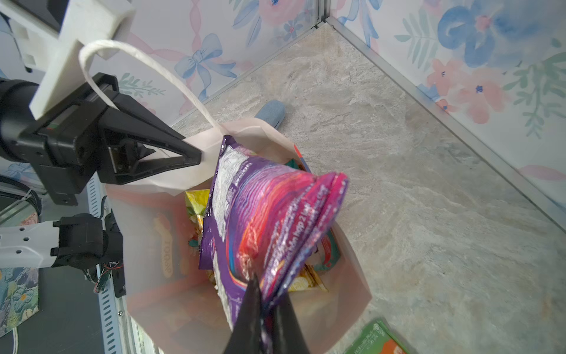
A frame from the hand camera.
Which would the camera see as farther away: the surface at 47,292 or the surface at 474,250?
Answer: That would be the surface at 47,292.
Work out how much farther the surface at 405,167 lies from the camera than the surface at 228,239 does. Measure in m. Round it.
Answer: 0.29 m more distance.
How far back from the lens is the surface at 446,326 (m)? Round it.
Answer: About 0.31 m from the camera.
